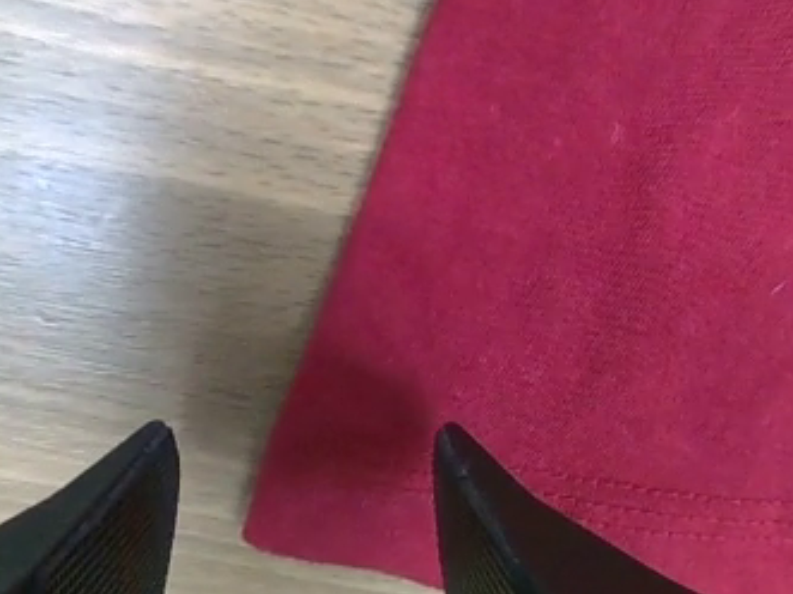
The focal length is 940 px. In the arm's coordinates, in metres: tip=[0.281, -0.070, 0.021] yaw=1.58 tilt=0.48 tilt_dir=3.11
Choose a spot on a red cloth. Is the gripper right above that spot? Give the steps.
Red cloth: pixel (729, 221)
Spot straight below the gripper: (300, 417)
Gap right in the picture ≈ 0.067 m
Gap up in the picture ≈ 0.033 m
Picture right, in the arm's axes = (cos(yaw), sin(yaw)) = (cos(1.58), sin(1.58)) = (-0.009, 1.000)
Picture up, in the arm's axes = (-sin(yaw), cos(yaw)) = (-1.000, -0.009)
Move = gap right × picture right + gap up × picture up = 0.067 × (-0.009, 1.000) + 0.033 × (-1.000, -0.009) = (-0.034, 0.067) m
New position = tip + move = (0.281, -0.070) + (-0.034, 0.067) = (0.247, -0.003) m
Length of the move = √((-0.034)² + 0.067²) = 0.075 m
Lined up (within 0.02 m)? 0.075 ≥ 0.02, so no
